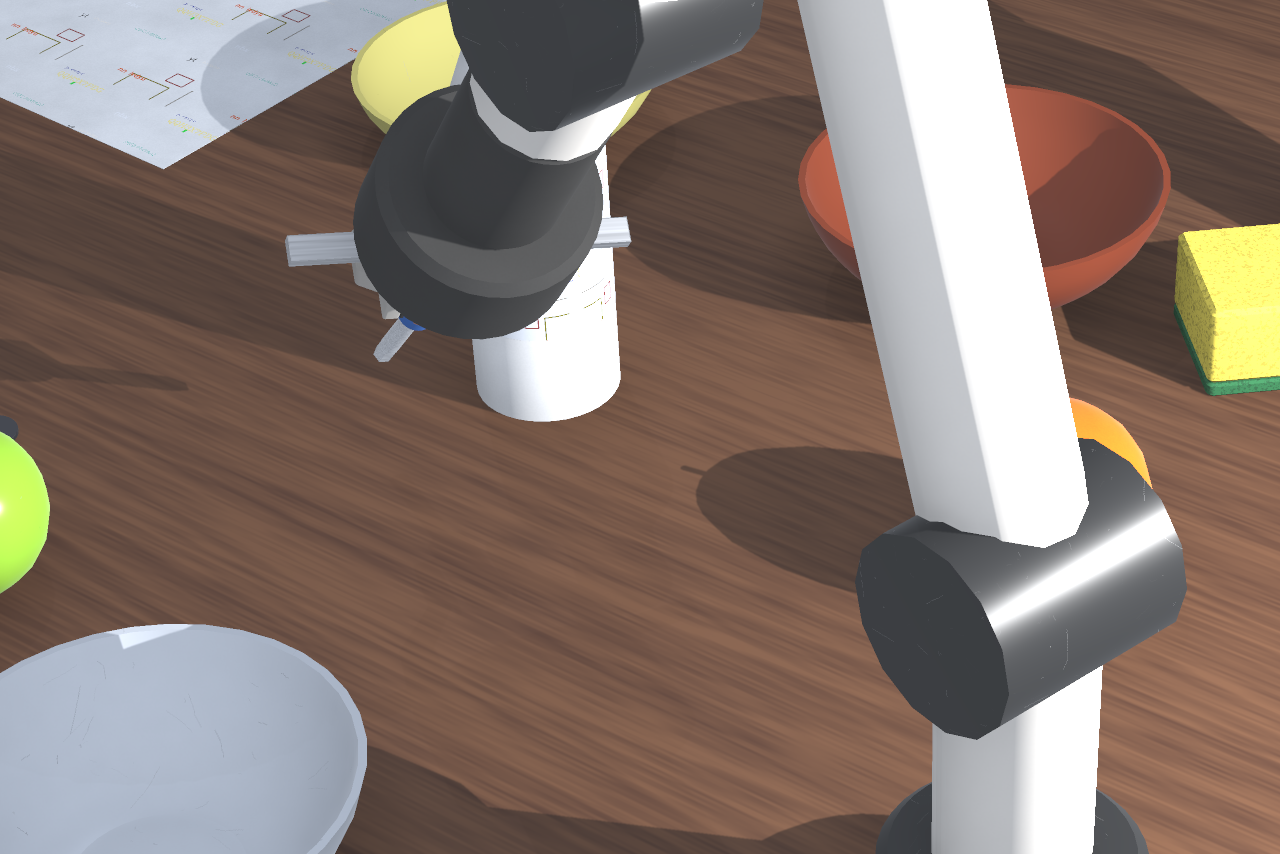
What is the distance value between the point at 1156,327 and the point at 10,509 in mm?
478

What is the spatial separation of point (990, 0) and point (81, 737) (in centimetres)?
66.6

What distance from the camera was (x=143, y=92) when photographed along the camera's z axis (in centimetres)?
147.8

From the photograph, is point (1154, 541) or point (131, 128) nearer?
point (1154, 541)

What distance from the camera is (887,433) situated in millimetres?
1220

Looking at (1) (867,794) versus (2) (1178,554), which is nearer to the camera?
(2) (1178,554)

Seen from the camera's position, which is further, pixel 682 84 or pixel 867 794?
pixel 682 84

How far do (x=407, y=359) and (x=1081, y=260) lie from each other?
0.933 ft

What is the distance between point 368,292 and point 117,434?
0.14 meters

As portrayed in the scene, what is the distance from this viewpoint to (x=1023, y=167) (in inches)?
52.96

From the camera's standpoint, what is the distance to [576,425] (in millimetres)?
1235

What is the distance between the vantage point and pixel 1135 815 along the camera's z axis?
1.03 meters

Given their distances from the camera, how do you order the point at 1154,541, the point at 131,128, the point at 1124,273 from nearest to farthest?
1. the point at 1154,541
2. the point at 1124,273
3. the point at 131,128

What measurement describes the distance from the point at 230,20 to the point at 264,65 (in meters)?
0.05

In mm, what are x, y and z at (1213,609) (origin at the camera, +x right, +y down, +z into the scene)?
(212, 67, 1121)

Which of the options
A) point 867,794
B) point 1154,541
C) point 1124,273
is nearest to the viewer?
point 1154,541

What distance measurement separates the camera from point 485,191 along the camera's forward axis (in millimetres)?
1013

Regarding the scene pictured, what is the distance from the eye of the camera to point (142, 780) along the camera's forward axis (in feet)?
3.48

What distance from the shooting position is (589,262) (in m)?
1.20

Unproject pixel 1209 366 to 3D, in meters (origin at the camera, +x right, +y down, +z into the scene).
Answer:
(0.229, -0.024, 1.222)

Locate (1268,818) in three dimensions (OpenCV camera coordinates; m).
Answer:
(0.214, 0.133, 1.030)

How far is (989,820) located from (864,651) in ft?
0.60

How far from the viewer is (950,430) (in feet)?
2.85
